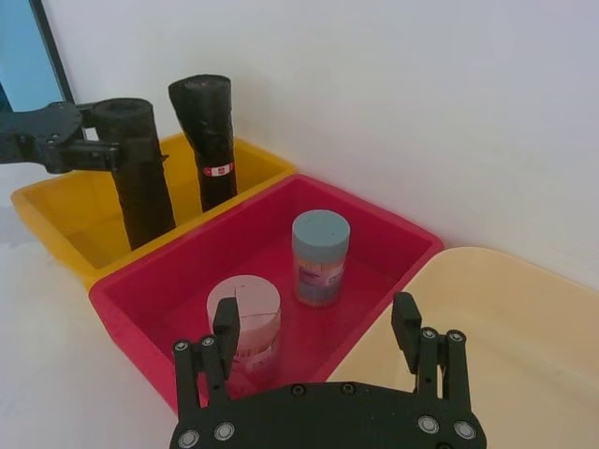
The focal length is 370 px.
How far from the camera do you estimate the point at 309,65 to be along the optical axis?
35.5cm

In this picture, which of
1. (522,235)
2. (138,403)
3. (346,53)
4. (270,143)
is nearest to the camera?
(138,403)

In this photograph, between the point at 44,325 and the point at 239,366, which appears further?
the point at 44,325

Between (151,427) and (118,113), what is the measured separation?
23.8 centimetres

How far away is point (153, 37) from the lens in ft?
1.62

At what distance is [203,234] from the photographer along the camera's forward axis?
322mm

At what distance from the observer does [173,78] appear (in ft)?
1.66

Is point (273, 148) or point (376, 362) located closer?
point (376, 362)

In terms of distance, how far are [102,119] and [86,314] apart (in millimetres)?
174

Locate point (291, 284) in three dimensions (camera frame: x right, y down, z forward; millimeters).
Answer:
(-9, 59, 363)

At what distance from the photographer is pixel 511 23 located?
237 mm

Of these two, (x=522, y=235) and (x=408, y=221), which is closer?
(x=522, y=235)

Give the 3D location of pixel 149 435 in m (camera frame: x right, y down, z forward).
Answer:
(-0.107, 0.148, 0.256)

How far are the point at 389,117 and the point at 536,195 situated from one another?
133 millimetres

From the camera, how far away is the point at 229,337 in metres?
0.15

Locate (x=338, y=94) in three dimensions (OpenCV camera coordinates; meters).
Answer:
(0.035, -0.123, 0.348)

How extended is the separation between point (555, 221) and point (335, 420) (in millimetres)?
259

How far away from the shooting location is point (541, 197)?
275 millimetres

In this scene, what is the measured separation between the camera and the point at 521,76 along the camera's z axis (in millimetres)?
247

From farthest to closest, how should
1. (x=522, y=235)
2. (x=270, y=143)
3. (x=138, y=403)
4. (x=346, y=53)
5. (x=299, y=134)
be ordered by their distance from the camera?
(x=270, y=143), (x=299, y=134), (x=346, y=53), (x=522, y=235), (x=138, y=403)

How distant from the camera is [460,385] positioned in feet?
0.42

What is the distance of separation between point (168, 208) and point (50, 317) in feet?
0.47

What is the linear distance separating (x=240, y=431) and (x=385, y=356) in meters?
0.19
